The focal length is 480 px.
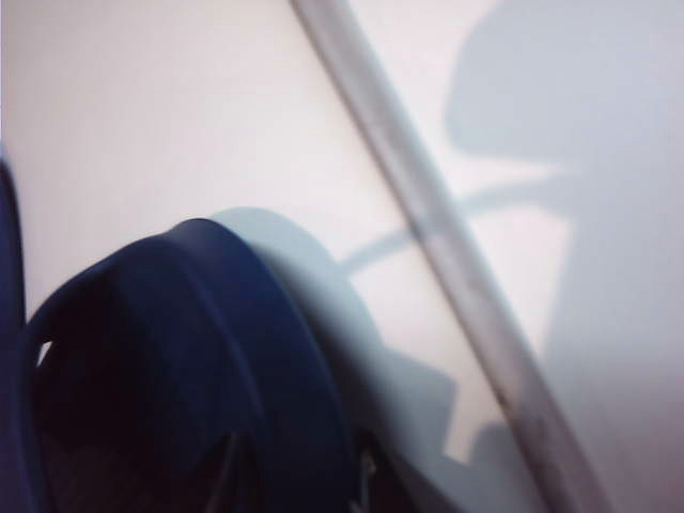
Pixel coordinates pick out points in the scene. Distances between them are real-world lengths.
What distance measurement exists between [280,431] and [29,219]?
9.46 inches

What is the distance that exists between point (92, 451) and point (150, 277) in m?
0.058

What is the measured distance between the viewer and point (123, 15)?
177 mm

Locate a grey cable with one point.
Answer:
(449,257)

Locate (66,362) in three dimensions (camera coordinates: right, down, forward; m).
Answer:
(-0.079, 0.030, 0.137)

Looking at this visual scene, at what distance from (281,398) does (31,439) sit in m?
0.059

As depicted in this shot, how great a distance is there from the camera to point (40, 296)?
244 mm

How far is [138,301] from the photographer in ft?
0.412

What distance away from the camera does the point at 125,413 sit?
5.43 inches

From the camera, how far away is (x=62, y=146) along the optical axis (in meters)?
0.221

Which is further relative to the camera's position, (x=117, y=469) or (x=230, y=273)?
(x=117, y=469)

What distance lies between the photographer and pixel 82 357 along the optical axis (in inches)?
5.40

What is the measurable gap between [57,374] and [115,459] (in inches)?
1.15

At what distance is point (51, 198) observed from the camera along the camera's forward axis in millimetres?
233

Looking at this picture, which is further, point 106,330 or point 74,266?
point 74,266

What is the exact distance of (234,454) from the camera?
0.087m

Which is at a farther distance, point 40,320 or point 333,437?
point 40,320

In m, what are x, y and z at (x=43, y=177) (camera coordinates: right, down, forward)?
(-0.151, -0.038, 0.242)
